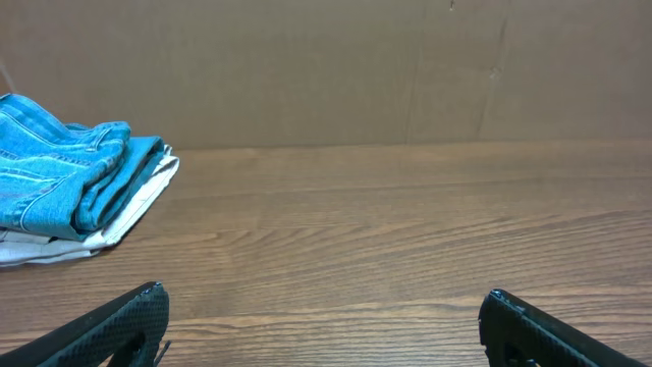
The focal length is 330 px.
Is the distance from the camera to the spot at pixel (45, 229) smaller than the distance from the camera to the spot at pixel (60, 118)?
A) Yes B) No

A

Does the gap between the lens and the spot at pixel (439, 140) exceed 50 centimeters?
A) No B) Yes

B

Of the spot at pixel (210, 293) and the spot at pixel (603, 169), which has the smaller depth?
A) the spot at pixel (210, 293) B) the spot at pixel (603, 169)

A

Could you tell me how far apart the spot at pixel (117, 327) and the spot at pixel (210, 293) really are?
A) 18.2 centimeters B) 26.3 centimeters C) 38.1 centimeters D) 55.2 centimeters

B

